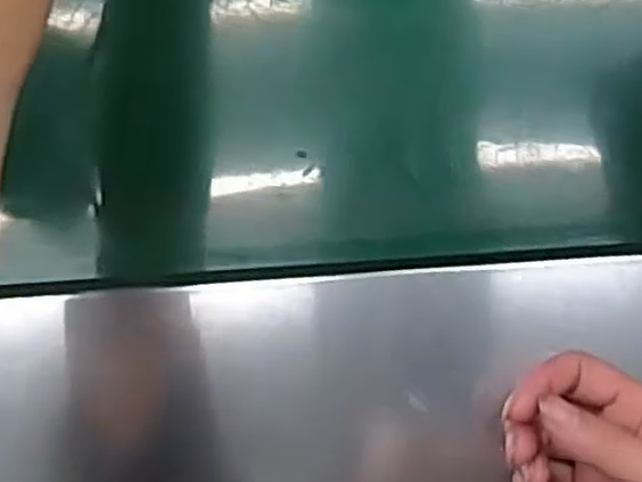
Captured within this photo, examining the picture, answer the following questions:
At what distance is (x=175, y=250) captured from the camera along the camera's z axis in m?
0.53

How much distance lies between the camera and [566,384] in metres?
0.32

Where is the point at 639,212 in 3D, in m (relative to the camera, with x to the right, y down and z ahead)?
(0.251, -0.022, 0.581)

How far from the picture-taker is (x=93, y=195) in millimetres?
491

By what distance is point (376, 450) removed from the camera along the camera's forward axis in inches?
27.52

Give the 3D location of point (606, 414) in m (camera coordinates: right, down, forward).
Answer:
(0.125, 0.075, 0.324)

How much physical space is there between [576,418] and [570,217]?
0.52 meters

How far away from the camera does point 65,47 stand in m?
0.47

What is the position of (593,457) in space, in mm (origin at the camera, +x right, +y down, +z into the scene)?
(110, 87, 299)

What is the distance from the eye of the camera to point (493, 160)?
0.84 m

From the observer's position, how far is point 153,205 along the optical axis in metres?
0.51

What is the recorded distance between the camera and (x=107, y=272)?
0.50 meters

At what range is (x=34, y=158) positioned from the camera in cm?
47.8
